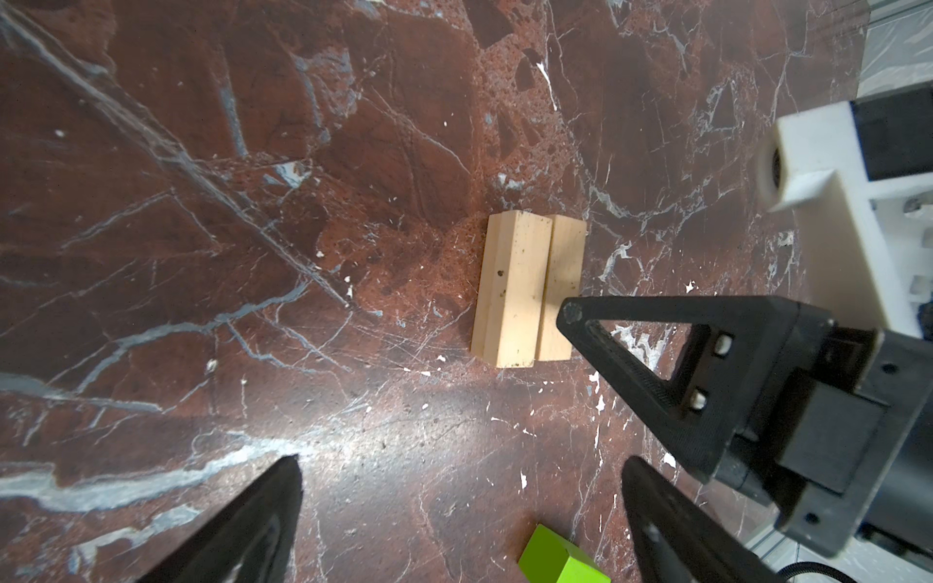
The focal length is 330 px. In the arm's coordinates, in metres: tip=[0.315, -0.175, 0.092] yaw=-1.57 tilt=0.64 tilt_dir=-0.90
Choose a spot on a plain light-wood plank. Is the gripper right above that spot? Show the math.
Plain light-wood plank: pixel (568, 231)
Spot straight below the gripper: (377, 385)
Offset right in the picture ≈ 0.098 m
Offset up in the picture ≈ 0.074 m
Picture right, in the arm's axes = (cos(yaw), sin(yaw)) = (cos(-1.57), sin(-1.57)) = (0.001, -1.000)
Picture up, in the arm's axes = (-sin(yaw), cos(yaw)) = (1.000, 0.001)
Move = offset right × picture right + offset up × picture up = 0.098 × (0.001, -1.000) + 0.074 × (1.000, 0.001) = (0.074, -0.098) m
Goal = tip + move = (0.315, -0.175) + (0.074, -0.098) = (0.389, -0.273) m
Distance to move = √(0.074² + (-0.098)²) = 0.123 m
Lined up (within 0.02 m)? 0.123 ≥ 0.02, so no
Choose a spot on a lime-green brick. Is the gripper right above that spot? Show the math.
Lime-green brick: pixel (552, 561)
Spot straight below the gripper: (377, 385)
Offset right in the picture ≈ 0.108 m
Offset up in the picture ≈ -0.125 m
Picture right, in the arm's axes = (cos(yaw), sin(yaw)) = (cos(-1.57), sin(-1.57)) = (0.001, -1.000)
Picture up, in the arm's axes = (-sin(yaw), cos(yaw)) = (1.000, 0.001)
Move = offset right × picture right + offset up × picture up = 0.108 × (0.001, -1.000) + (-0.125) × (1.000, 0.001) = (-0.125, -0.108) m
Goal = tip + move = (0.315, -0.175) + (-0.125, -0.108) = (0.190, -0.283) m
Distance to move = √((-0.125)² + (-0.108)²) = 0.165 m
Lined up (within 0.02 m)? 0.165 ≥ 0.02, so no
